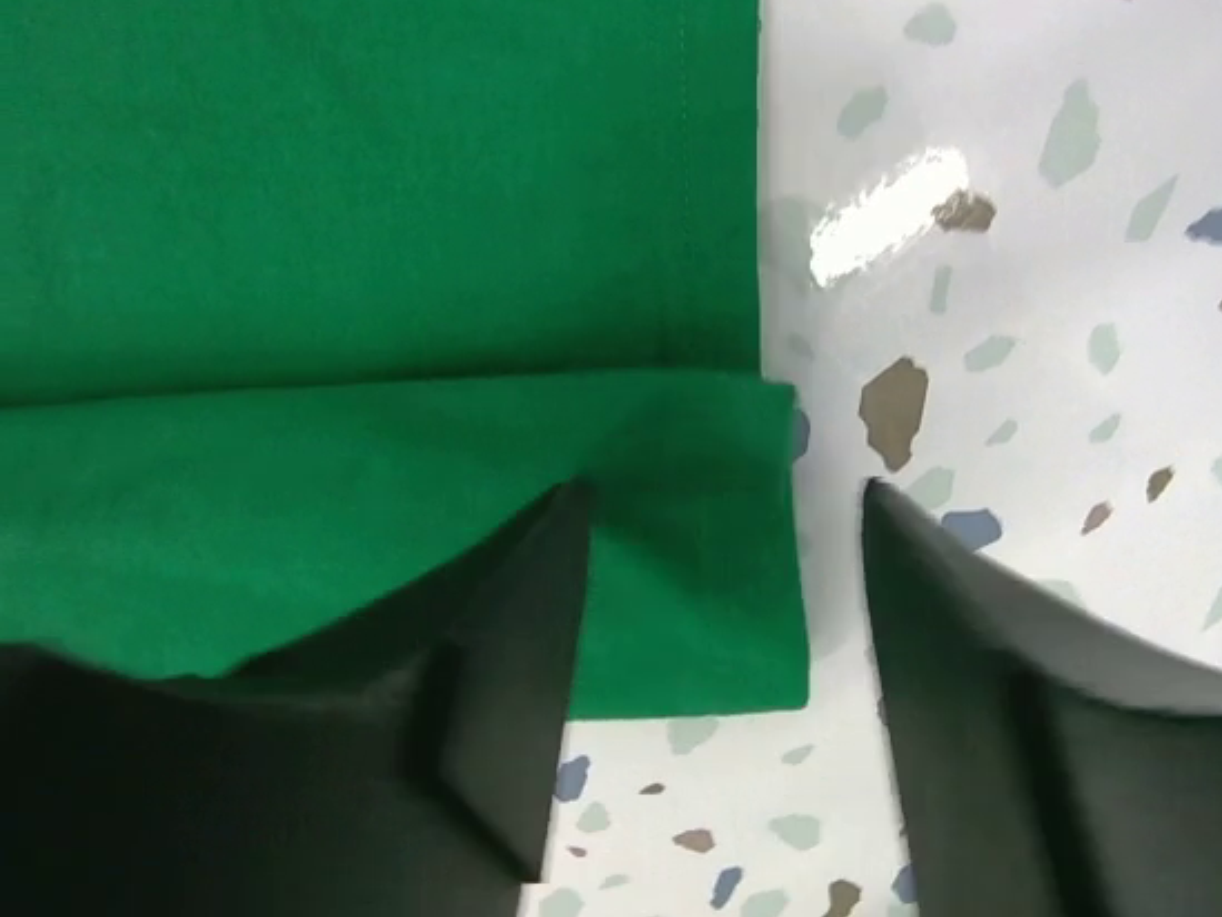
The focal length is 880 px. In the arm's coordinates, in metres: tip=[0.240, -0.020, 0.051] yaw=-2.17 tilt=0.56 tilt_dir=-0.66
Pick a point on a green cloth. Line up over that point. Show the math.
Green cloth: at (359, 119)
Going straight down, the gripper lands at: (718, 450)
Error right in the image ~ -0.068 m
Error up in the image ~ 0.062 m
Image right, in the arm's axes = (cos(yaw), sin(yaw)) = (cos(-2.17), sin(-2.17)) = (-0.564, -0.826)
Image up, in the arm's axes = (-sin(yaw), cos(yaw)) = (0.826, -0.564)
Move = error right * image right + error up * image up = -0.068 * (-0.564, -0.826) + 0.062 * (0.826, -0.564) = (0.090, 0.021) m
Target = tip + move = (0.240, -0.020) + (0.090, 0.021) = (0.330, 0.001) m
Distance to move = sqrt(0.090**2 + 0.021**2) = 0.092 m
Already lined up (within 0.02 m)? 0.092 >= 0.02, so no
